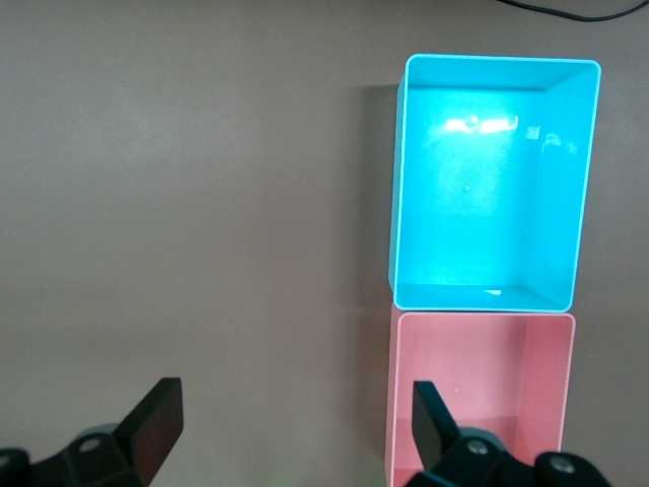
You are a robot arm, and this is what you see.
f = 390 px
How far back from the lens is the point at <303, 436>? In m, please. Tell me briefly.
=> The camera is 0.648 meters from the point at <303, 436>.
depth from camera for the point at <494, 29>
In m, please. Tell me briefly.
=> The camera is 0.560 meters from the point at <494, 29>.
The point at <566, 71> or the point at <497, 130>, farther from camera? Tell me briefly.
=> The farther one is the point at <497, 130>.
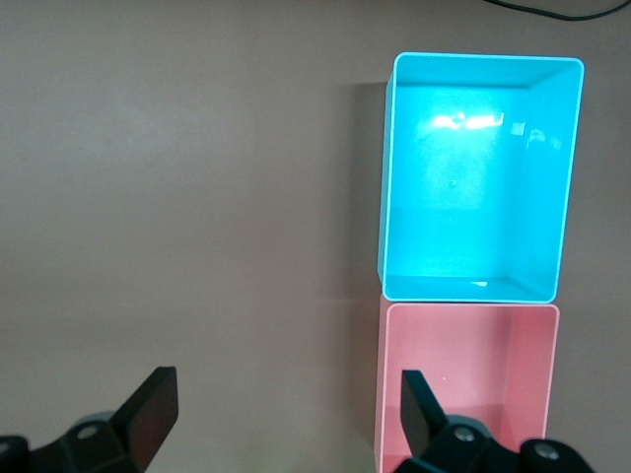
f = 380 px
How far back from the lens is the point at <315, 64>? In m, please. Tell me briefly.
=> The camera is 0.564 meters from the point at <315, 64>.
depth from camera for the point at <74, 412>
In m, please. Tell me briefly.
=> The camera is 0.637 meters from the point at <74, 412>.
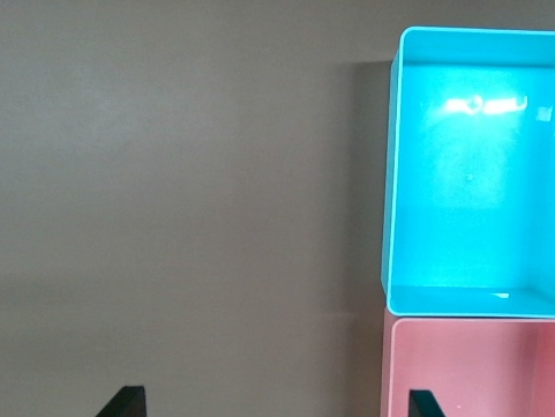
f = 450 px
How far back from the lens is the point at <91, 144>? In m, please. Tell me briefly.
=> The camera is 0.610 meters from the point at <91, 144>.
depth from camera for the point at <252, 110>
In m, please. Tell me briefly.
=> The camera is 0.593 meters from the point at <252, 110>.
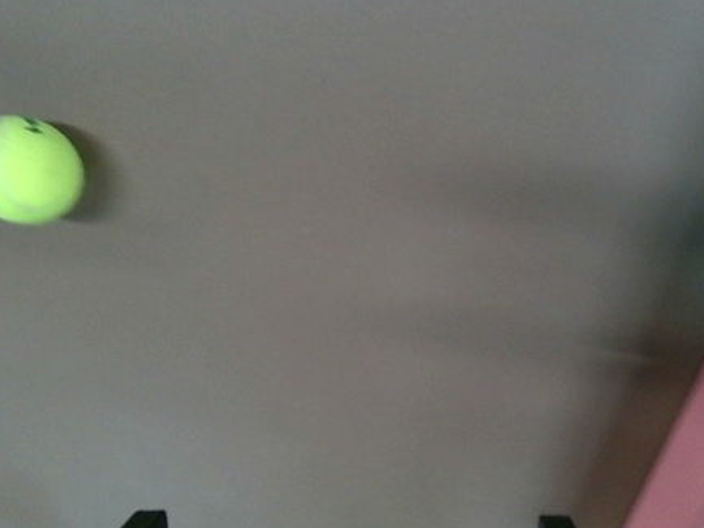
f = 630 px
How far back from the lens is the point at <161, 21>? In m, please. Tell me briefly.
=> The camera is 0.405 meters from the point at <161, 21>.
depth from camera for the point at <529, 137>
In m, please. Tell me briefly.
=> The camera is 0.411 meters from the point at <529, 137>.
